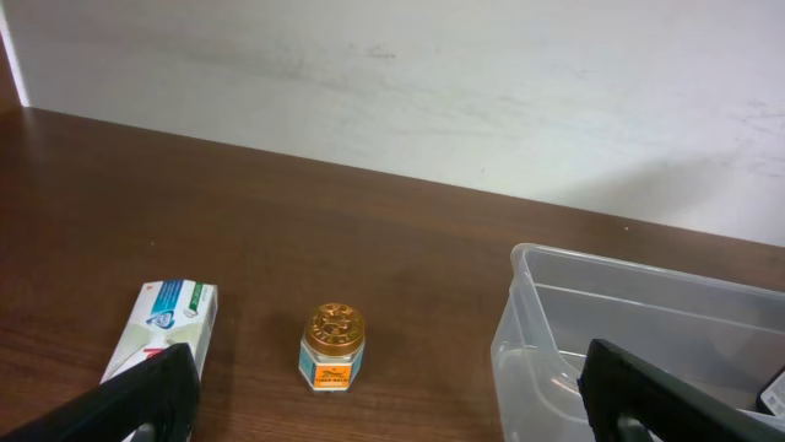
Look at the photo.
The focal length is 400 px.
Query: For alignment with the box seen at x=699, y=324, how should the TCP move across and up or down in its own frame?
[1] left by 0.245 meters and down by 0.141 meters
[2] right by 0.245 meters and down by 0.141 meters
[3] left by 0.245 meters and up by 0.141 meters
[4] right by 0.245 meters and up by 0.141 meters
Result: 2
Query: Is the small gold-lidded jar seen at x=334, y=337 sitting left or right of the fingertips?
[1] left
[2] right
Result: 1
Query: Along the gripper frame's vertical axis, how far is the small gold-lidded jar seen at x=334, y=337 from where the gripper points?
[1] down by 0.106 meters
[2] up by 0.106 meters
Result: 1
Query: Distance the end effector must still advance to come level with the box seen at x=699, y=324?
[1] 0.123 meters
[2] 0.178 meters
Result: 2
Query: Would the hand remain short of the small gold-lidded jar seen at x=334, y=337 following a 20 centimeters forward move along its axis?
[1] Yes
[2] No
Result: 2
